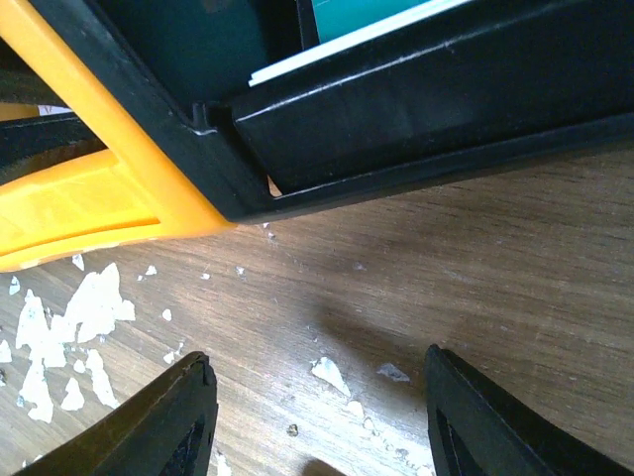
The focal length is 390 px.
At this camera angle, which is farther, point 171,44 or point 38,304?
point 38,304

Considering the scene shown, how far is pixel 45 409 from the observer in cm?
18.4

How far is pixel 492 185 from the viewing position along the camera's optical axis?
0.091m

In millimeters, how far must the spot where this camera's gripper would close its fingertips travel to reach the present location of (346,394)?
19

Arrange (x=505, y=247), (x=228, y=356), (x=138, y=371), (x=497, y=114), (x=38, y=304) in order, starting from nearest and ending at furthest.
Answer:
(x=497, y=114) < (x=505, y=247) < (x=228, y=356) < (x=138, y=371) < (x=38, y=304)

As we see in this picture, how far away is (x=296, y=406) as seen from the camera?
0.118 m

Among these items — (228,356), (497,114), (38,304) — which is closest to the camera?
(497,114)

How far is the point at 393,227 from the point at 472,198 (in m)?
0.021

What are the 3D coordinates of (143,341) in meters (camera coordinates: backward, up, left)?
(-0.150, -0.040, 0.068)

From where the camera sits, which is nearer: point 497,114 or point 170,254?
point 497,114

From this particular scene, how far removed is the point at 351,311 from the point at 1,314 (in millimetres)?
200

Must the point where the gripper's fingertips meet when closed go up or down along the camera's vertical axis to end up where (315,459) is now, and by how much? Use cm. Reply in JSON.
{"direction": "down", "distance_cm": 3.3}

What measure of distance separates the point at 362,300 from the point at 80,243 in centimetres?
8.0

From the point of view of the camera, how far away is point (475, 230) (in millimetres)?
93

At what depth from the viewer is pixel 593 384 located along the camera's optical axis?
8.3cm

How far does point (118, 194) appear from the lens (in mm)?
88

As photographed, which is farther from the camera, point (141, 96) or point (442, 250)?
point (442, 250)

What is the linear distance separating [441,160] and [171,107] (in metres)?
0.045

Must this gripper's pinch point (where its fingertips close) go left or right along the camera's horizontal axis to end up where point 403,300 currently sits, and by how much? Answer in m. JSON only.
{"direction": "right", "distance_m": 0.022}

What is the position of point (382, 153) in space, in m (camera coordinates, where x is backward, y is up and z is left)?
(-0.065, 0.015, -0.011)

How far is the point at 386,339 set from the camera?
0.341 ft

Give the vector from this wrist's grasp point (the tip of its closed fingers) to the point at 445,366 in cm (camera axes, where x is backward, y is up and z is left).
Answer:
(1.1, 0.5, -2.7)

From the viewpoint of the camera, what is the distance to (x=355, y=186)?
7.0 cm

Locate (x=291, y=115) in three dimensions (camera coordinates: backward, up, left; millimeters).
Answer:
(-62, 20, 4)

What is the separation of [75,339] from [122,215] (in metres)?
0.109

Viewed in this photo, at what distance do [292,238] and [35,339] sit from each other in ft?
0.510

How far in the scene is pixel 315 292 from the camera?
0.374ft
